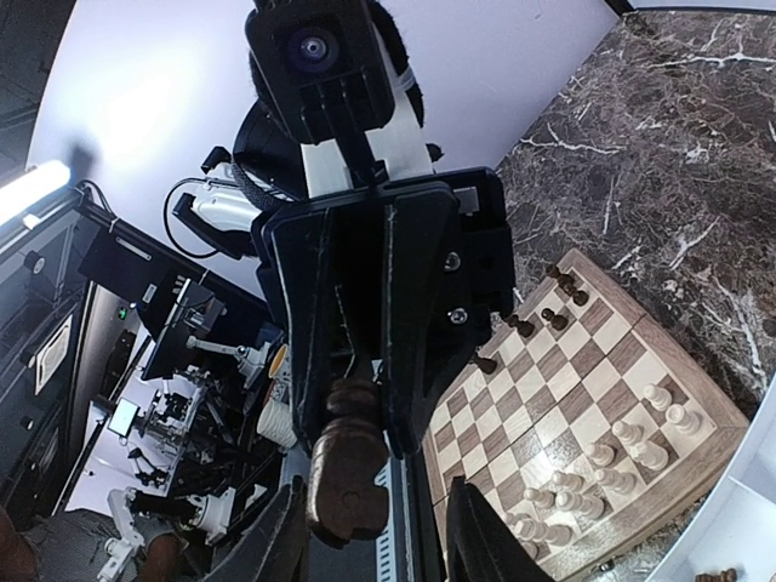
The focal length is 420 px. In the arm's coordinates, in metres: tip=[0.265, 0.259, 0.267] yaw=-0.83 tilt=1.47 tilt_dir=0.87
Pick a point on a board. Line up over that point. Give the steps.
Board: pixel (511, 427)
Where the gripper would land: (682, 561)
Gap right in the image: about -0.102 m
Gap up in the image: about 0.186 m
Image right, in the arm's axes = (cos(yaw), sin(yaw)) = (cos(-0.83), sin(-0.83)) = (0.675, -0.738)
Image up, in the arm's axes = (-sin(yaw), cos(yaw)) = (0.738, 0.675)
Move = gap right * image right + gap up * image up = -0.102 * (0.675, -0.738) + 0.186 * (0.738, 0.675) = (0.068, 0.201) m
New position = tip + move = (0.265, 0.259) + (0.068, 0.201) = (0.333, 0.460) m
Distance to move = sqrt(0.068^2 + 0.201^2) = 0.212 m
Lined up already (within 0.02 m)? 0.212 >= 0.02, so no
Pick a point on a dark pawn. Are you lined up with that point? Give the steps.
Dark pawn: pixel (486, 364)
Where the gripper would land: (682, 561)
Gap right in the image: about -0.106 m
Gap up in the image: about 0.273 m
Image right, in the arm's axes = (cos(yaw), sin(yaw)) = (cos(-0.83), sin(-0.83)) = (0.675, -0.738)
Image up, in the arm's axes = (-sin(yaw), cos(yaw)) = (0.738, 0.675)
Move = gap right * image right + gap up * image up = -0.106 * (0.675, -0.738) + 0.273 * (0.738, 0.675) = (0.130, 0.263) m
New position = tip + move = (0.265, 0.259) + (0.130, 0.263) = (0.395, 0.522) m
Distance to move = sqrt(0.130^2 + 0.263^2) = 0.293 m
Lined up (within 0.02 m)? 0.293 >= 0.02, so no
